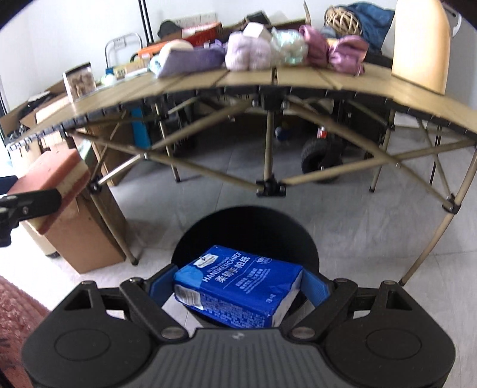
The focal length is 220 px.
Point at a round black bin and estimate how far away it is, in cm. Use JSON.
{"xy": [247, 226], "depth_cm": 41.4}
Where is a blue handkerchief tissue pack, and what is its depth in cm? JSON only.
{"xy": [235, 286], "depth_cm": 11.1}
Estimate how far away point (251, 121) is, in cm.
135.6
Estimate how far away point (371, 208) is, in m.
0.739
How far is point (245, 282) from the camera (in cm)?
11.4
